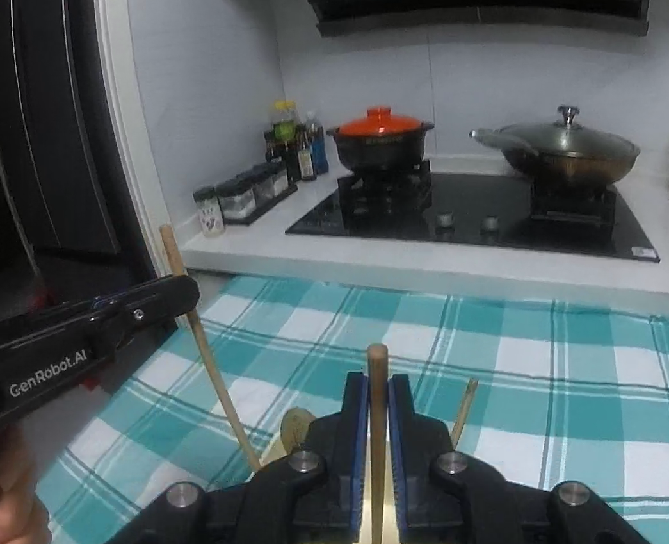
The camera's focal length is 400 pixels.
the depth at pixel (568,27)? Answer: 0.744 m
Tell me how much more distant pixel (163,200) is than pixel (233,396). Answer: 0.295 m
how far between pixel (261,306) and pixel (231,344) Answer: 0.104 m
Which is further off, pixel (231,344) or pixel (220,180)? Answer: pixel (220,180)
